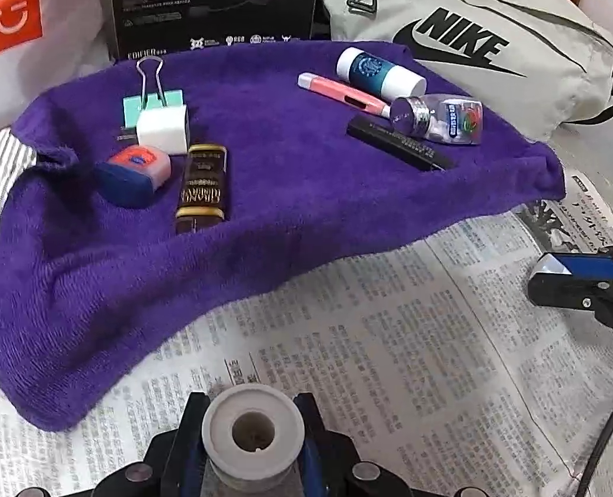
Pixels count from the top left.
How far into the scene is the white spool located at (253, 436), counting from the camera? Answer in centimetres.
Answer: Roughly 9.5 cm.
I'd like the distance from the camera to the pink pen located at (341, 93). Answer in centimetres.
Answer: 27.6 cm from the camera.
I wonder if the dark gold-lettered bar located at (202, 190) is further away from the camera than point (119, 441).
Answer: Yes.
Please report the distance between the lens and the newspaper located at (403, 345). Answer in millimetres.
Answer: 149 mm.
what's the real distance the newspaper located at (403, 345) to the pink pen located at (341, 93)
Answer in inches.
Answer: ~8.3 in
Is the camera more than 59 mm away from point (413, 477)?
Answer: Yes.
